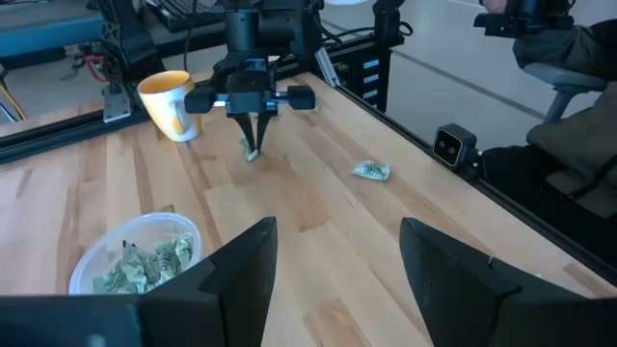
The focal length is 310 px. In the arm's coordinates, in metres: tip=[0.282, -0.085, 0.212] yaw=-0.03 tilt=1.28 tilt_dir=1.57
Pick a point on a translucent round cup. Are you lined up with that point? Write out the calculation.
Translucent round cup: pixel (155, 227)
Where the gripper would land if lowered straight down: below the picture
Gap right in the picture ≈ -0.175 m
Gap up in the picture ≈ 0.137 m
Picture right, in the arm's axes = (cos(yaw), sin(yaw)) = (cos(-0.03), sin(-0.03)) = (1.000, -0.030)
Picture up, in the arm's axes = (-sin(yaw), cos(yaw)) = (0.030, 1.000)
Move = gap right × picture right + gap up × picture up = -0.175 × (1.000, -0.030) + 0.137 × (0.030, 1.000) = (-0.171, 0.142) m
Goal = tip + move = (0.282, -0.085) + (-0.171, 0.142) = (0.111, 0.057) m
Length of the move = √((-0.171)² + 0.142²) = 0.222 m
Lined up (within 0.02 m)? 0.222 ≥ 0.02, so no
